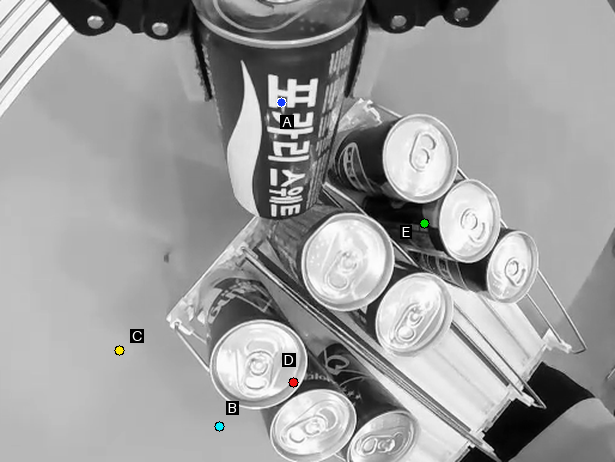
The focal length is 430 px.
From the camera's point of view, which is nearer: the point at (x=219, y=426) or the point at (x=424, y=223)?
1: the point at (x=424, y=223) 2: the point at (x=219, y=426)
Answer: 1
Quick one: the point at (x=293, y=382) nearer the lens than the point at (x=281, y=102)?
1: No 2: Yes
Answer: 1
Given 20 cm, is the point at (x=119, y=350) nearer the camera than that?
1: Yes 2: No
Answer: 2
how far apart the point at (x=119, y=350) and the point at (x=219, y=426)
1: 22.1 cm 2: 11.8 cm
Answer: 2
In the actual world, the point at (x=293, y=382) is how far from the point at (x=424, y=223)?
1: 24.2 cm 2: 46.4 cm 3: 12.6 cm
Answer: 3
